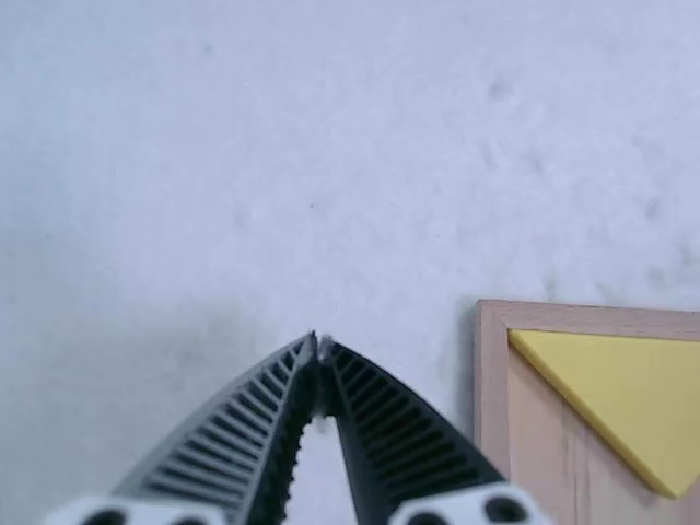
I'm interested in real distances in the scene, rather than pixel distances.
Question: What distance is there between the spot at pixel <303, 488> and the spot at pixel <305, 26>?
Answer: ~165 millimeters

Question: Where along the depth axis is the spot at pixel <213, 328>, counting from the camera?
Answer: That's 168 millimeters.

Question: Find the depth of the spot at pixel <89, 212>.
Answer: It's 178 millimeters away.

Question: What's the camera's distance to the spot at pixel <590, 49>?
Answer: It's 188 millimeters away.

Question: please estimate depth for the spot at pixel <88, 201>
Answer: Roughly 178 millimeters from the viewpoint.

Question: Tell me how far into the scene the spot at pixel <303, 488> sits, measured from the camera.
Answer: 156 millimeters or so.

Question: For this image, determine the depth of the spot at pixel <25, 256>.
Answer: Somewhere near 175 millimeters.

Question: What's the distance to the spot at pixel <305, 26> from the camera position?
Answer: The spot at pixel <305, 26> sits about 192 millimeters away.

